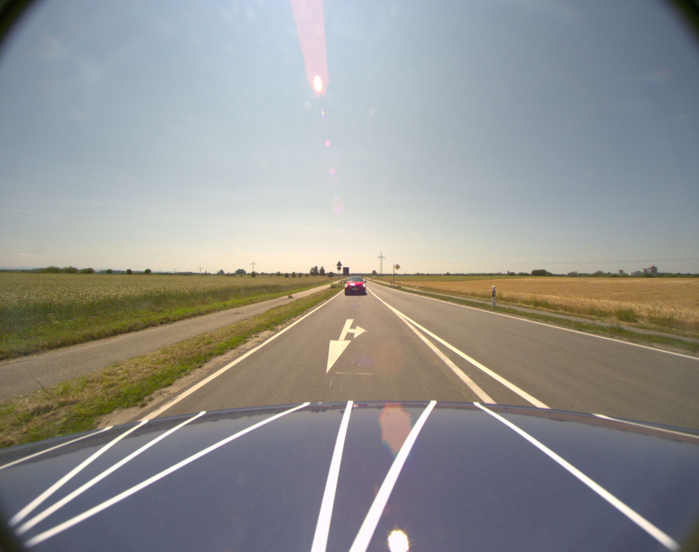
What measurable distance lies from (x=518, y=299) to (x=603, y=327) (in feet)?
28.8

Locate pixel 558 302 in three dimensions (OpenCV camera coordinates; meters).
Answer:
(13.52, 1.52, 16.00)

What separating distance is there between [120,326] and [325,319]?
22.6 feet

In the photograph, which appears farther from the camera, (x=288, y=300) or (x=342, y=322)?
(x=288, y=300)

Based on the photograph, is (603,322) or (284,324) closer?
(284,324)

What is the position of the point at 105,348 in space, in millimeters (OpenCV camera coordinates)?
(-6619, 1871, 6628)

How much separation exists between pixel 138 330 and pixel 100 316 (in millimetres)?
2284

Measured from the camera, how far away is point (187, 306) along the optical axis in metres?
12.8

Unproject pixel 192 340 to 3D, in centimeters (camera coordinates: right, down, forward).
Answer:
(-464, 181, 720)

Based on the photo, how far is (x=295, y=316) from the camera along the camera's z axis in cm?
1064

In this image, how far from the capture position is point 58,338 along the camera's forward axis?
650cm

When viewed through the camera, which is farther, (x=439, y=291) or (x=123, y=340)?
(x=439, y=291)

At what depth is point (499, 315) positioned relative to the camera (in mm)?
9887

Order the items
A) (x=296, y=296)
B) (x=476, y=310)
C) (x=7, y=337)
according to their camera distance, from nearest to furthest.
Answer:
1. (x=7, y=337)
2. (x=476, y=310)
3. (x=296, y=296)

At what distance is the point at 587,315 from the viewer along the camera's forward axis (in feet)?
44.9

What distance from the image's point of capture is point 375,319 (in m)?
9.37

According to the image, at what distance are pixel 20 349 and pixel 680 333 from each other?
2074cm

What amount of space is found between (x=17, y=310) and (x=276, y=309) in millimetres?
8259

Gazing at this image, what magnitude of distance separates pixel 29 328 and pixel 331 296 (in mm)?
15690

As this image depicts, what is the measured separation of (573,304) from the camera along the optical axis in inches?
588

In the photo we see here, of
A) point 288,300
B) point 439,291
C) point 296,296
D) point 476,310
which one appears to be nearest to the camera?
point 476,310

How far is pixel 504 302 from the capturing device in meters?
20.7

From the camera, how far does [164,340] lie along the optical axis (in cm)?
737
